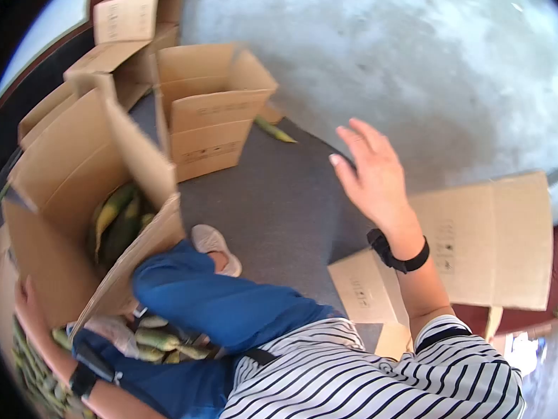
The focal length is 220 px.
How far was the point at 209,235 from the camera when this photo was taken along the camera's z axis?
77.9 cm

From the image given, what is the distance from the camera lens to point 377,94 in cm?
87.8

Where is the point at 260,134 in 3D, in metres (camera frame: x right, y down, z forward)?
(-0.102, -0.391, 1.092)

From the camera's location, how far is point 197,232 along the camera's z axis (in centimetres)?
78.4

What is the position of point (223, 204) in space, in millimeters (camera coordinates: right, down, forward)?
(-244, -24, 940)

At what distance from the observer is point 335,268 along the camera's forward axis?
92.1 cm

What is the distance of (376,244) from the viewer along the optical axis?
0.31 meters

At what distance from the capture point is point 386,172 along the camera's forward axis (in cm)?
23.5

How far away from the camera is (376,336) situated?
0.97 meters

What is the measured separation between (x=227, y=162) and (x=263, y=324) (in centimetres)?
71.7

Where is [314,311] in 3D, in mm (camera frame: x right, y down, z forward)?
(70, 212, 414)

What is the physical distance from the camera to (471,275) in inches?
14.50

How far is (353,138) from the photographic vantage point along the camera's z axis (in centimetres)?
25.7
